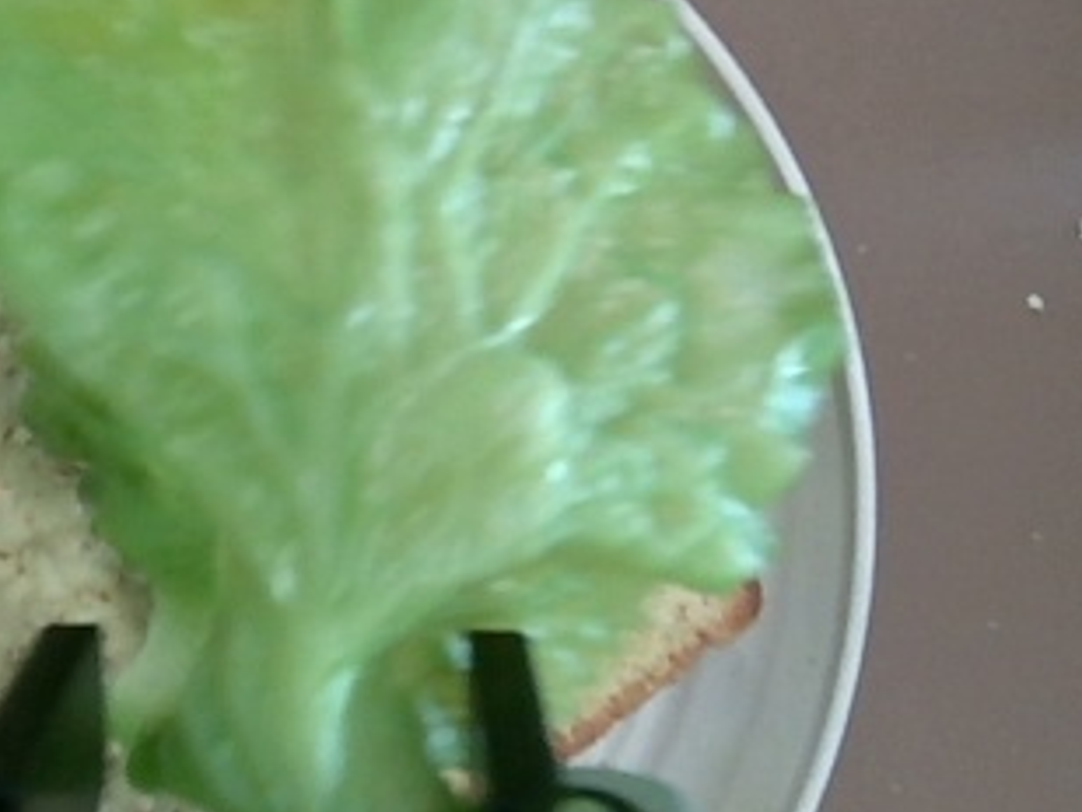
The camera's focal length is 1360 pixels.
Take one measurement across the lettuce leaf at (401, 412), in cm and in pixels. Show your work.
Actual size ≈ 8.9 cm
Edges: (96, 517), (824, 268)
Size in pixels = √((824 - 96)² + (517 - 268)²) = 769 px
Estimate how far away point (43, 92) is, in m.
0.145
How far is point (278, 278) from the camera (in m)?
0.138
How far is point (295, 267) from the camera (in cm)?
13.8
